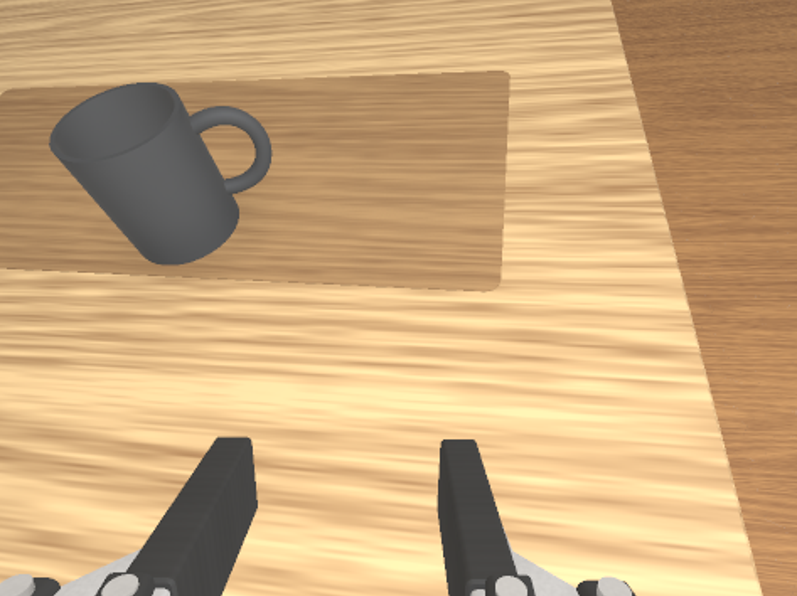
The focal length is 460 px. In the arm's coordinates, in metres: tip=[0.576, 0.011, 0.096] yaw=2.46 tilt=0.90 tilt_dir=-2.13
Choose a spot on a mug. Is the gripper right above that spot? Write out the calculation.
Mug: pixel (159, 172)
Spot straight below the gripper: (396, 537)
Offset right in the image: about -0.120 m
Offset up in the image: about 0.170 m
Image right, in the arm's axes = (cos(yaw), sin(yaw)) = (cos(2.46), sin(2.46)) = (-0.777, 0.630)
Image up, in the arm's axes = (-sin(yaw), cos(yaw)) = (-0.630, -0.777)
Move = offset right * image right + offset up * image up = -0.120 * (-0.777, 0.630) + 0.170 * (-0.630, -0.777) = (-0.014, -0.208) m
Target = tip + move = (0.576, 0.011) + (-0.014, -0.208) = (0.562, -0.197) m
Length of the move = sqrt((-0.014)^2 + (-0.208)^2) = 0.208 m
Lined up (within 0.02 m)? 0.208 >= 0.02, so no
